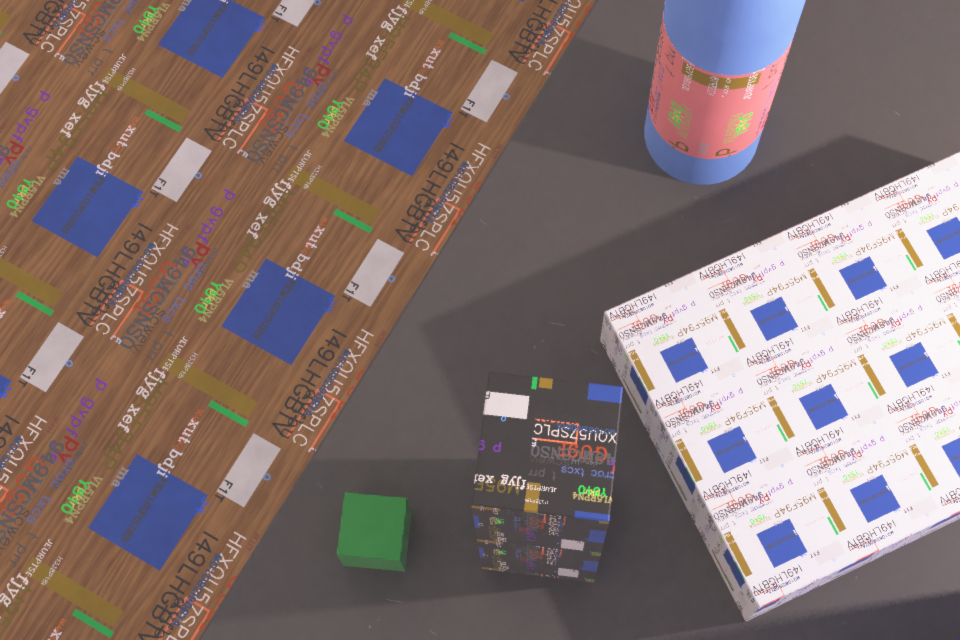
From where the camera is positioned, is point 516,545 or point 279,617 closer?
point 516,545

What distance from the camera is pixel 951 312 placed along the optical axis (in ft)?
2.95

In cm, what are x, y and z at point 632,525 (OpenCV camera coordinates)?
(9.3, 12.5, 91.9)

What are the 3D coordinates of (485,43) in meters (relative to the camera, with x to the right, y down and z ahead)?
(0.007, -0.327, 1.779)

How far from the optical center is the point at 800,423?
87.9 cm

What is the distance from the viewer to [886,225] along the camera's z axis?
918 millimetres

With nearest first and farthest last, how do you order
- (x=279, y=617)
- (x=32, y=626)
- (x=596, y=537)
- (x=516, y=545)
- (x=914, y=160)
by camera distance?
(x=596, y=537) → (x=516, y=545) → (x=279, y=617) → (x=914, y=160) → (x=32, y=626)

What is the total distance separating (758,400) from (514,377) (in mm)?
193

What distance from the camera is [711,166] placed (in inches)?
37.99

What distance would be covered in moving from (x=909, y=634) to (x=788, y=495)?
0.12 metres

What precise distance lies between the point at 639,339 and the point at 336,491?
209 mm

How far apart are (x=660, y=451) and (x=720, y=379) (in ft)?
0.21

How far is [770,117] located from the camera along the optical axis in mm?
1006

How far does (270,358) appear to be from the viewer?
1659mm

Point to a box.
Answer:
(545,475)

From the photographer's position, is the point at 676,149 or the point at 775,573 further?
the point at 676,149

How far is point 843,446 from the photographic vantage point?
34.40 inches

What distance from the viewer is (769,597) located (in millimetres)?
847
